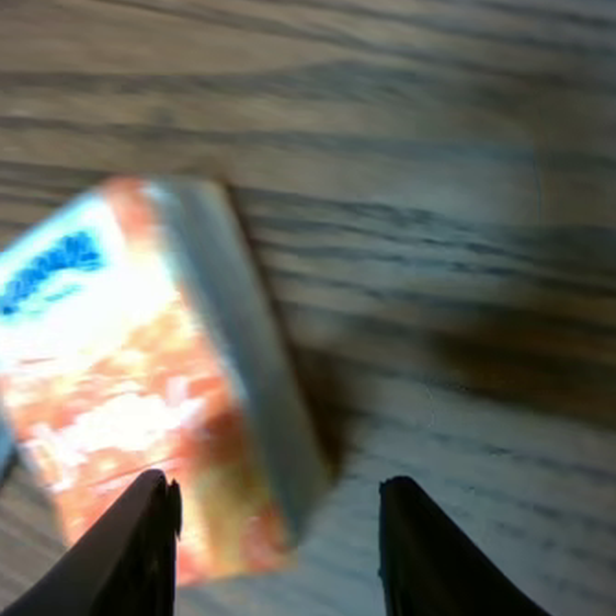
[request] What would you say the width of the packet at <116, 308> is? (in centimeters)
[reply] 5.5 cm.
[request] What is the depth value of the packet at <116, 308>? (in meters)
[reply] 0.103 m.
